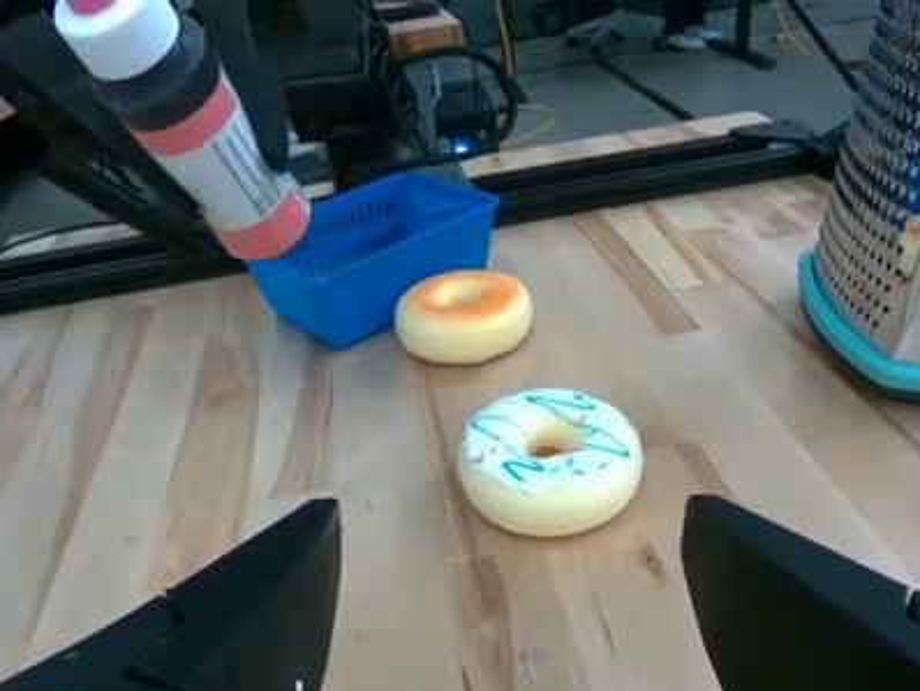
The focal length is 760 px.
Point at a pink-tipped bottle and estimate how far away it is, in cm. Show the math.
Location: (162, 84)
Edges: (144, 144), (232, 89)
Span in pixels = sqrt((232 - 144)**2 + (144 - 89)**2) = 104 px
Physical span ~ 2.9 cm
Distance = focal length * physical span / span in pixels = 760 * 2.9 / 104 = 21.2 cm
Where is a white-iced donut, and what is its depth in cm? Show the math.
Location: (551, 447)
Edges: (458, 462), (641, 462)
Span in pixels = 641 - 458 = 183 px
Physical span ~ 7.8 cm
Distance = focal length * physical span / span in pixels = 760 * 7.8 / 183 = 32.4 cm
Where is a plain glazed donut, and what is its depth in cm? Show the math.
Location: (465, 313)
Edges: (396, 317), (530, 317)
Span in pixels = 530 - 396 = 134 px
Physical span ~ 7.9 cm
Distance = focal length * physical span / span in pixels = 760 * 7.9 / 134 = 44.8 cm
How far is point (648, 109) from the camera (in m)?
3.51
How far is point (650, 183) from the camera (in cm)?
60.9
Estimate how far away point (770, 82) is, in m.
3.62
